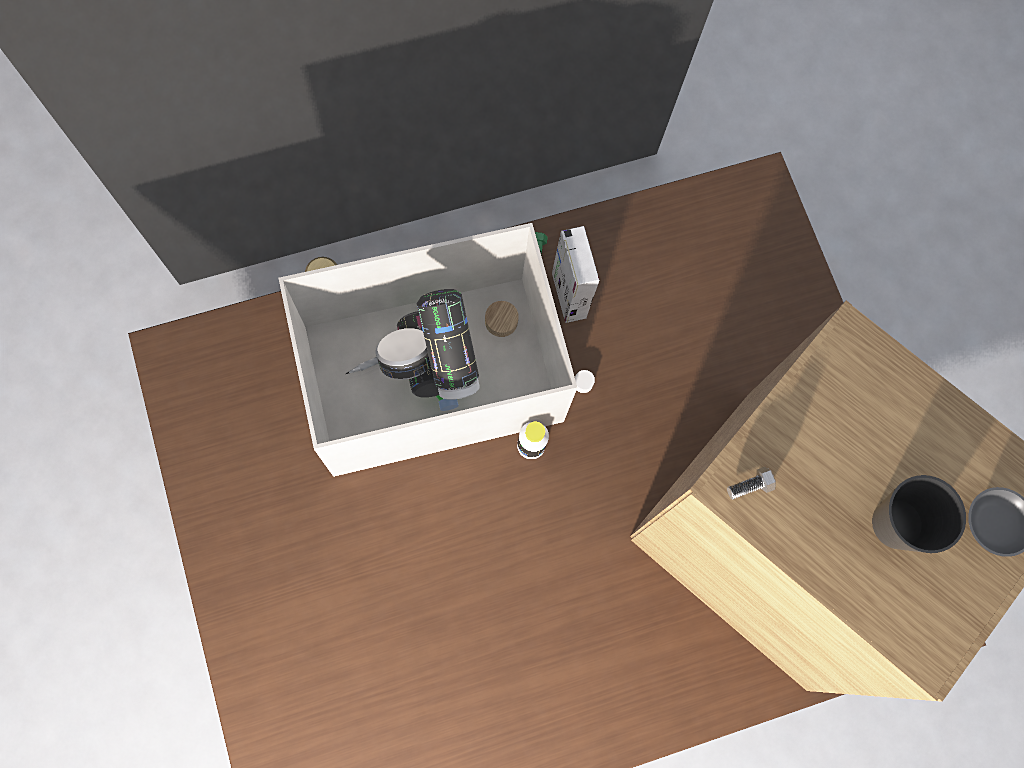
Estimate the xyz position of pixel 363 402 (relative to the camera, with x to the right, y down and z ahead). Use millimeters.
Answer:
(-241, 30, 1696)

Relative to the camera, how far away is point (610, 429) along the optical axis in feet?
5.59

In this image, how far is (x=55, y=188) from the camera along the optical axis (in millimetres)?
2473

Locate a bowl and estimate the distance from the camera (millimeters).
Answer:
[998,521], 1215 millimeters

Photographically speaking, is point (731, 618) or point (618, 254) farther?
point (618, 254)

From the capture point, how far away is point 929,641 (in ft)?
3.87

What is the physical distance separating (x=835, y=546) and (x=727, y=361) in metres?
0.58

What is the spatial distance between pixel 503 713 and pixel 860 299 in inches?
55.75

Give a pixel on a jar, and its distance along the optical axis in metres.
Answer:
(449, 343), 1.488 metres

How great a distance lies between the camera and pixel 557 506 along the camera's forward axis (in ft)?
5.47

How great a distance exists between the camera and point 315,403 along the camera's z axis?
158.0 cm

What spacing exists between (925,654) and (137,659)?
5.399 ft

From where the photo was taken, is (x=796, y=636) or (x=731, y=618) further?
(x=731, y=618)

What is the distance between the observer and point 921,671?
117.1cm

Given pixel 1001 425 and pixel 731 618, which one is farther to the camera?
pixel 731 618

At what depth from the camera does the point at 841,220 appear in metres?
2.54

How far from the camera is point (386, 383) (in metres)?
1.71

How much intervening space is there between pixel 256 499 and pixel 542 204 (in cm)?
116.0

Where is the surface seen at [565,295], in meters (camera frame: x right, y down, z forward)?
(0.086, -0.143, 1.685)
